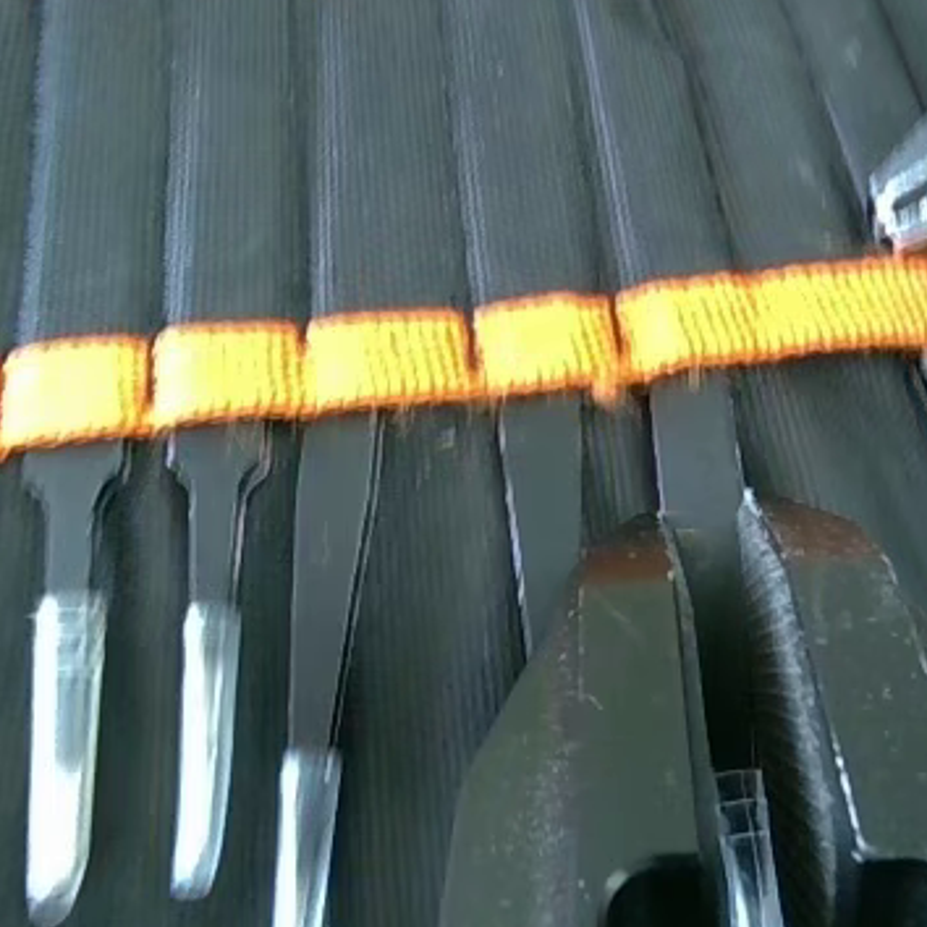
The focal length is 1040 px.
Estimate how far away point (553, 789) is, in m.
0.062
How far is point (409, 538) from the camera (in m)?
0.102
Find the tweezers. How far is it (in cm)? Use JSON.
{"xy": [208, 595], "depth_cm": 9.6}
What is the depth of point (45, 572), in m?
0.096
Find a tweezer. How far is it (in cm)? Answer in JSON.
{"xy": [697, 496], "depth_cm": 10.6}
